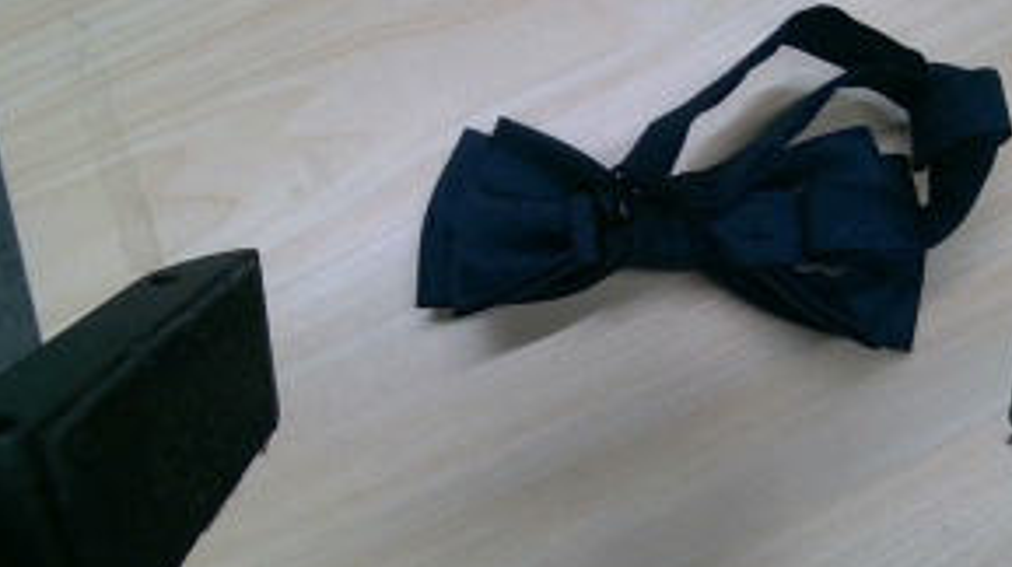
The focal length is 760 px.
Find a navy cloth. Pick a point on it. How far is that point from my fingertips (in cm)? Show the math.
Where the fingertips would meet: pixel (659, 290), depth ≈ 11.2 cm
Navy cloth: pixel (800, 222), depth ≈ 16.9 cm
Ahead = object depth - fingertip depth = 16.9 - 11.2 = 5.7 cm
Right of the fingertips ≈ 3.6 cm
Down from the fingertips ≈ -1.4 cm
Total distance = sqrt(ahead^2 + right^2 + down^2) = sqrt(5.7^2 + 3.6^2 + (-1.4)^2) = 6.9 cm
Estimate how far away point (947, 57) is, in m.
0.20
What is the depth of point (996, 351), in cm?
17.4
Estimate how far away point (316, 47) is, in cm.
21.5
